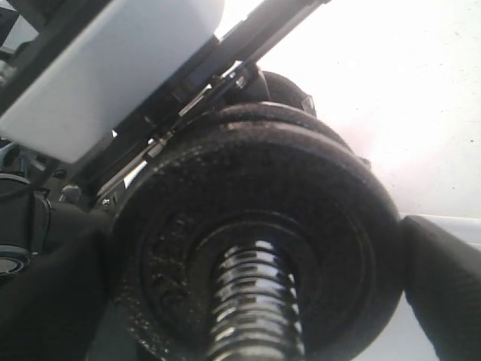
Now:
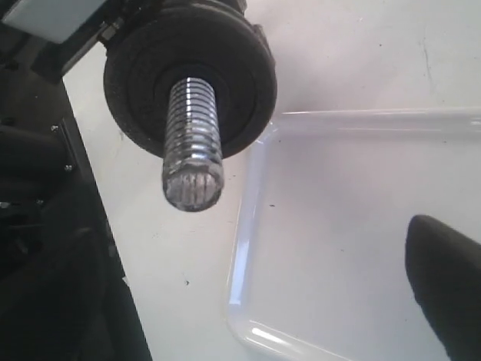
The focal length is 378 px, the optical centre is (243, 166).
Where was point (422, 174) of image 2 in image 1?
out of view
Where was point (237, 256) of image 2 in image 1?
out of view
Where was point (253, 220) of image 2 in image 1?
hidden
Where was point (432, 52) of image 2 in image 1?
out of view
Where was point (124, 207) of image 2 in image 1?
hidden
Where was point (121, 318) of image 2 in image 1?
out of view
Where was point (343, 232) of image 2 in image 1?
out of view
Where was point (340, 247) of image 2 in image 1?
out of view
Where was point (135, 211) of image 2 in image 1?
hidden
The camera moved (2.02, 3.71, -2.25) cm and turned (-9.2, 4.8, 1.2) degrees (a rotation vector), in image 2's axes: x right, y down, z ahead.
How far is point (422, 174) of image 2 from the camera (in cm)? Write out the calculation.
Match in image 1: out of view, so can't triangulate
Depth by eye ≈ 26.8 cm
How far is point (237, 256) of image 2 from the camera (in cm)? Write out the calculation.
Match in image 1: out of view, so can't triangulate
Depth by eye ≈ 34.2 cm
